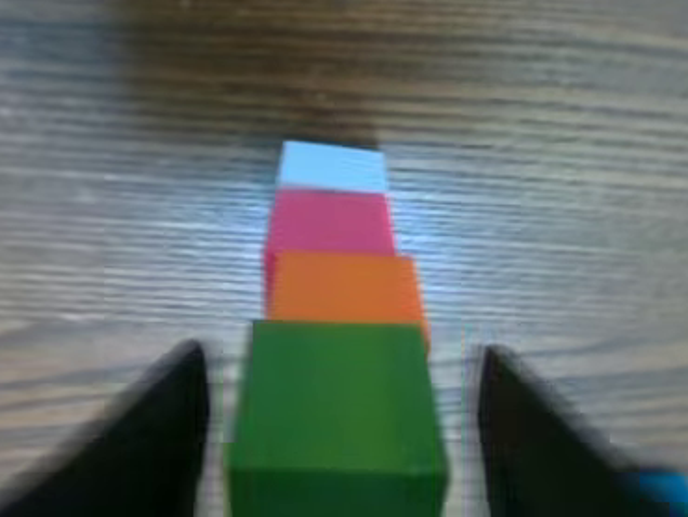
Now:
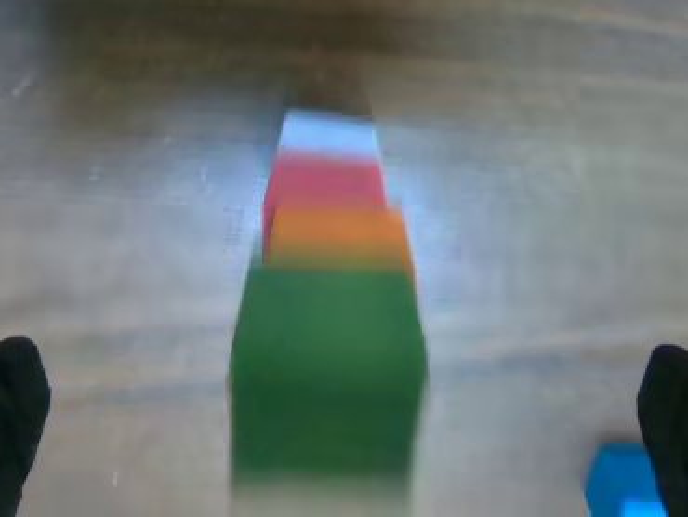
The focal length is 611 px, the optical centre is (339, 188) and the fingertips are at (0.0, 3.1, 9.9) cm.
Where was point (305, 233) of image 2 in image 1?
[309, 281]
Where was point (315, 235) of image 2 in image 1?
[319, 283]
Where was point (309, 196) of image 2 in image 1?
[312, 233]
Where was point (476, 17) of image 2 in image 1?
[487, 35]
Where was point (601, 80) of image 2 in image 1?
[621, 100]
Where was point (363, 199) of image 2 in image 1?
[369, 237]
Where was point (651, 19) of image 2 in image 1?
[674, 35]
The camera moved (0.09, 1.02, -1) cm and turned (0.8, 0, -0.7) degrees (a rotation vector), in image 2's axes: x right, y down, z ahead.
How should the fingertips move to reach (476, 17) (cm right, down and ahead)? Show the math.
In image 1: (487, 35)
Lens distortion: small
Corrected for the turn = (487, 35) rotated by (-0.8, 0, 0.7) degrees = (488, 46)
Shift in y = 46 − 17 = 29 px
Pixels from centre = 46 − 188 = -142 px
Depth = (focal length × move down − pixels from centre × move ahead) ÷ shift = (611 × 1.02 − (-142) × (-1)) ÷ 29 = (623.22 − 142) ÷ 29 = 481.22 ÷ 29 = 16.6 cm
Right of the camera = (x − centre x) × depth ÷ focal length = (476 − 339) × 16.6 ÷ 611 = 3.7 cm
Down from the camera = (y − centre y) × depth ÷ focal length = (17 − 188) × 16.6 ÷ 611 = -4.6 cm
From the fingertips = (right, down, depth) − fingertips = (3.7, -4.6, 16.6) − (0.0, 3.1, 9.9) = (3.7, -7.7, 6.7) cm
Between the fingers? no
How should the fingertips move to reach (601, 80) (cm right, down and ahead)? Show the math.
In image 1: (621, 100)
Lens distortion: small
Corrected for the turn = (621, 100) rotated by (-0.8, 0, 0.7) degrees = (621, 112)
Shift in y = 112 − 80 = 32 px
Pixels from centre = 112 − 188 = -76 px
Depth = (focal length × move down − pixels from centre × move ahead) ÷ shift = (611 × 1.02 − (-76) × (-1)) ÷ 32 = (623.22 − 76) ÷ 32 = 547.22 ÷ 32 = 17.1 cm
Right of the camera = (x − centre x) × depth ÷ focal length = (601 − 339) × 17.1 ÷ 611 = 7.3 cm
Down from the camera = (y − centre y) × depth ÷ focal length = (80 − 188) × 17.1 ÷ 611 = -3.0 cm
From the fingertips = (right, down, depth) − fingertips = (7.3, -3.0, 17.1) − (0.0, 3.1, 9.9) = (7.3, -6.1, 7.2) cm
Between the fingers? no
